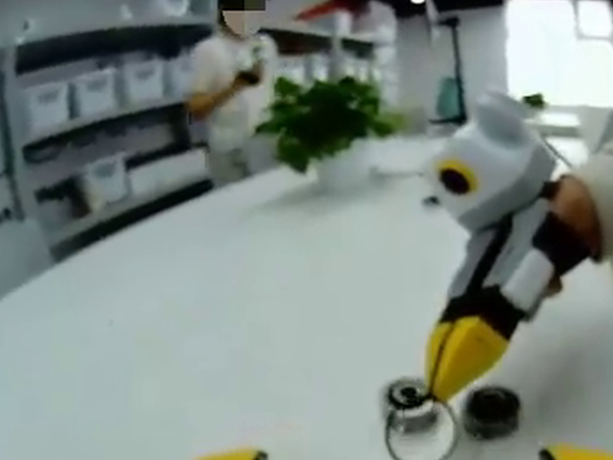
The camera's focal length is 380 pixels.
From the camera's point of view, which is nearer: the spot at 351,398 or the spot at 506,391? The spot at 506,391
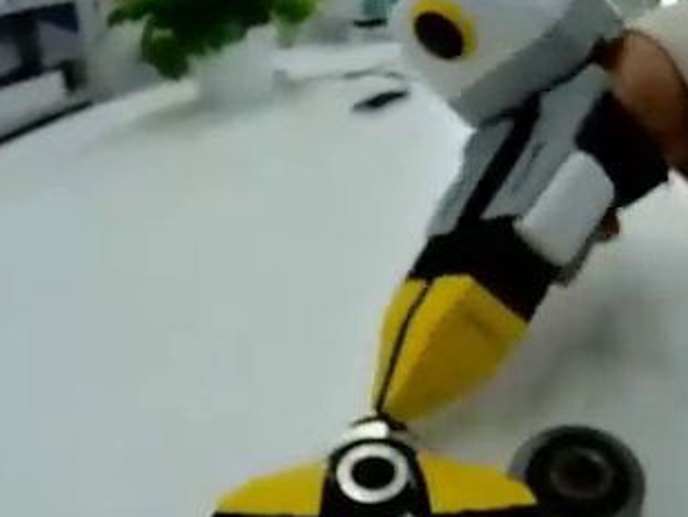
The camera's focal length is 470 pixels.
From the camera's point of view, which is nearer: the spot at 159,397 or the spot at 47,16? The spot at 159,397
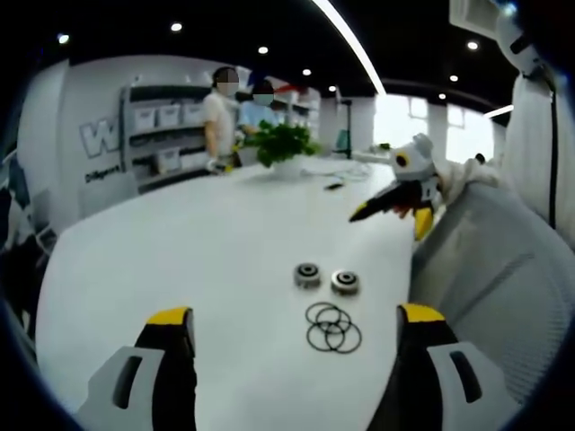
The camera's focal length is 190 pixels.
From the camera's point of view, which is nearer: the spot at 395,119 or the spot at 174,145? The spot at 174,145
